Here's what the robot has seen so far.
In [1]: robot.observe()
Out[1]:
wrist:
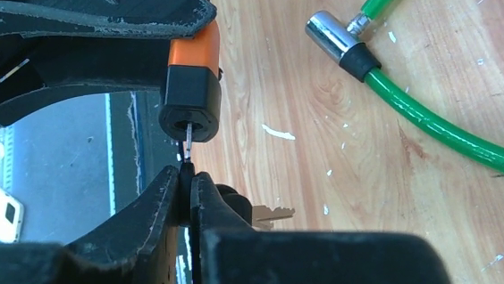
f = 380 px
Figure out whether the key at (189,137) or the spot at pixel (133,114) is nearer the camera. The key at (189,137).
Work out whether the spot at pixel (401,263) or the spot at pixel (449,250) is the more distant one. The spot at pixel (449,250).
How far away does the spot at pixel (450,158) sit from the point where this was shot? Approximately 9.4 inches.
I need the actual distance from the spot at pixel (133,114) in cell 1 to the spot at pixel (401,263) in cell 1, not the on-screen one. Approximately 17.0 inches.
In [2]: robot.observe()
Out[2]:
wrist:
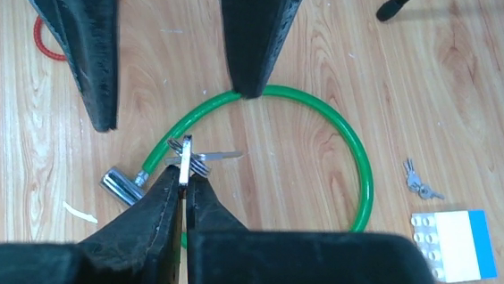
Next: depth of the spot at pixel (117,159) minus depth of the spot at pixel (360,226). Approximately -2.2 inches.
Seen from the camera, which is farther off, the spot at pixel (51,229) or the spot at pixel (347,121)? The spot at pixel (347,121).
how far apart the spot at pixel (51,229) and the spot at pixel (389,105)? Approximately 14.3 inches.
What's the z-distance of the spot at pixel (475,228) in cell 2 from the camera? Approximately 16.0 inches.
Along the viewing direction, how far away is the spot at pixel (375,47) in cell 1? Approximately 10.7 inches.
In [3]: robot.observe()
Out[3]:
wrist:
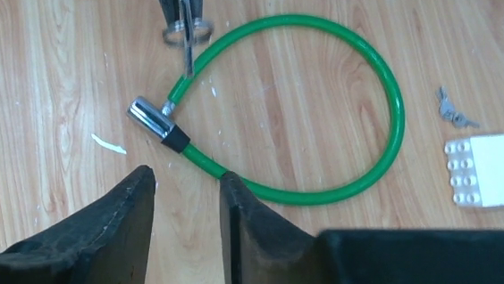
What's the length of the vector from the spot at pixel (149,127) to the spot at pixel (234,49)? Approximately 4.6 inches.
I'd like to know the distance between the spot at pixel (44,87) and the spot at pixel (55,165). Approximately 2.7 inches.
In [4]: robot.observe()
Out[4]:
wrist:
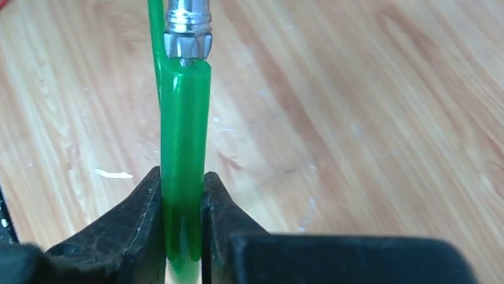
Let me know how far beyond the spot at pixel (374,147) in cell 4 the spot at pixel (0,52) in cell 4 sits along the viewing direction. Approximately 2.4 inches.
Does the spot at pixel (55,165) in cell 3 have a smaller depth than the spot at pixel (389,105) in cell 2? Yes.
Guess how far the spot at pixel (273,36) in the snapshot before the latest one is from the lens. Approximately 14.9 inches.
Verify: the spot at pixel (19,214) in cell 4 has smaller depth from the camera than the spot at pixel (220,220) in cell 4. No.
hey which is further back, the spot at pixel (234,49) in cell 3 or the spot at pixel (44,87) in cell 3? The spot at pixel (234,49) in cell 3.
